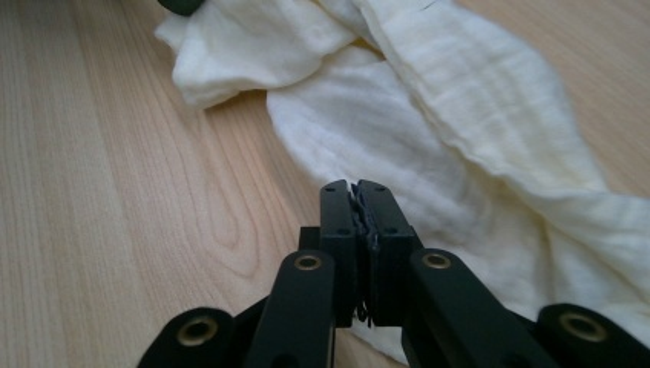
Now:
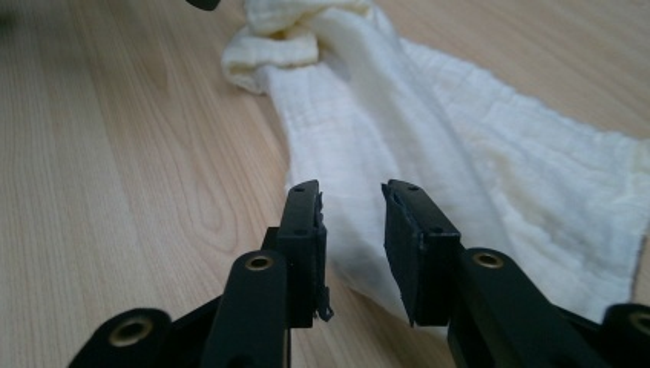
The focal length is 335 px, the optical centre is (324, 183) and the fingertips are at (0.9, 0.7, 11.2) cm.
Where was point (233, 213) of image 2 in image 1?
[253, 225]
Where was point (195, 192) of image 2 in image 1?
[205, 195]
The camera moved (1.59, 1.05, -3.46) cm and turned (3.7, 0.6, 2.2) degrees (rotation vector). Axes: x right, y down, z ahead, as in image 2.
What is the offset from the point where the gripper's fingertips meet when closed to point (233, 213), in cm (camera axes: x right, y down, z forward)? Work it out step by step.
In image 1: (253, 225)
Lens distortion: small
Without the rotation = (253, 225) rotated by (-3.7, -0.6, -2.2) degrees = (251, 250)
Disparity in y = 250 - 213 = 37 px
Pixels from centre = 250 - 183 = 67 px
Depth = (focal length * move down - pixels from centre * move ahead) / disparity = (335 * 1.05 - 67 * (-3.46)) / 37 = (351.75 - (-231.82)) / 37 = 583.57 / 37 = 15.8 cm
Right of the camera = (x - centre x) * depth / focal length = (233 - 324) * 15.8 / 335 = -4.3 cm
Down from the camera = (y - centre y) * depth / focal length = (213 - 183) * 15.8 / 335 = 1.4 cm
Offset = (right, down, depth) - fingertips = (-4.3, 1.4, 15.8) - (0.9, 0.7, 11.2) = (-5.2, 0.7, 4.6) cm
Would the fingertips close on that exact spot? no
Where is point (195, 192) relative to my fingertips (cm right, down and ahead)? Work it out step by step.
In image 1: (205, 195)
Lens distortion: small
Without the rotation = (205, 195) rotated by (-3.7, -0.6, -2.2) degrees = (201, 222)
Disparity in y = 222 - 192 = 30 px
Pixels from centre = 222 - 183 = 39 px
Depth = (focal length * move down - pixels from centre * move ahead) / disparity = (335 * 1.05 - 39 * (-3.46)) / 30 = (351.75 - (-134.94)) / 30 = 486.69 / 30 = 16.2 cm
Right of the camera = (x - centre x) * depth / focal length = (195 - 324) * 16.2 / 335 = -6.2 cm
Down from the camera = (y - centre y) * depth / focal length = (192 - 183) * 16.2 / 335 = 0.4 cm
Offset = (right, down, depth) - fingertips = (-6.2, 0.4, 16.2) - (0.9, 0.7, 11.2) = (-7.1, -0.3, 5.0) cm
Would the fingertips close on that exact spot? no
